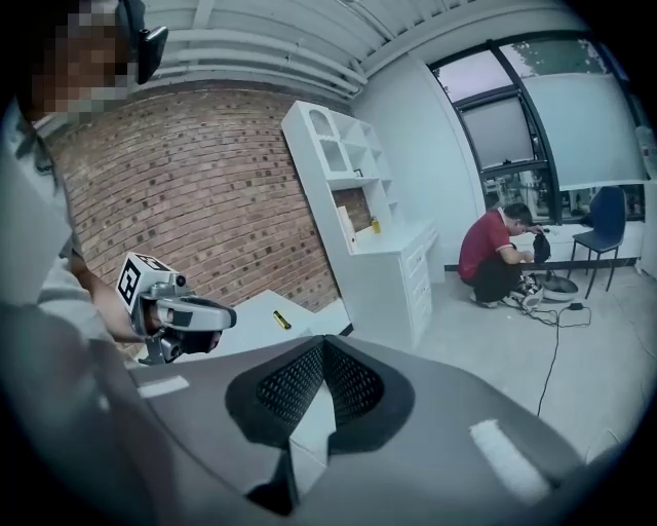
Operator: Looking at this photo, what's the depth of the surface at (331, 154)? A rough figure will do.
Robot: around 42 in
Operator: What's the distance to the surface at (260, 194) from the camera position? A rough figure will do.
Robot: around 38 in
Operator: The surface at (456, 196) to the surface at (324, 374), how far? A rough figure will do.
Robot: around 78 in
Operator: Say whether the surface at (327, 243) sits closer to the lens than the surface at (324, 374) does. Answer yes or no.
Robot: no
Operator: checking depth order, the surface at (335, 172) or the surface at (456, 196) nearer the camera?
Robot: the surface at (335, 172)
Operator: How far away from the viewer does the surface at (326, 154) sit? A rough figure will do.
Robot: around 42 in
